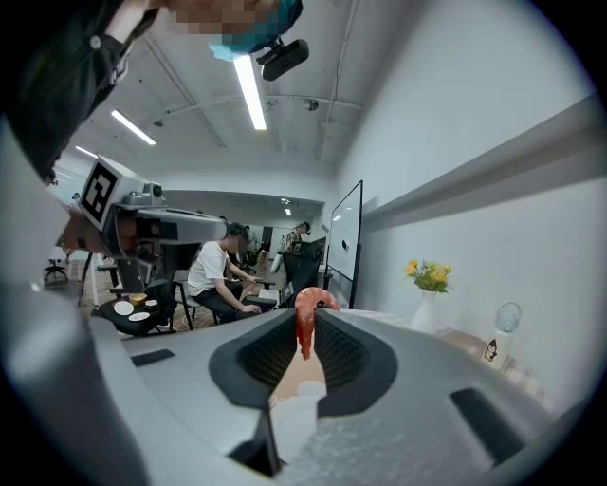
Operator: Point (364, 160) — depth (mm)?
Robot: 1474
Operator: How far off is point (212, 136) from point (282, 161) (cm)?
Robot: 177.2
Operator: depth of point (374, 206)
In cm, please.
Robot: 122.9
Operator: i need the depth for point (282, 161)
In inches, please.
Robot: 121.6
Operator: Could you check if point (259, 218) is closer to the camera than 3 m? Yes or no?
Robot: No
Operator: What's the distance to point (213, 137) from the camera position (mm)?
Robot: 2559
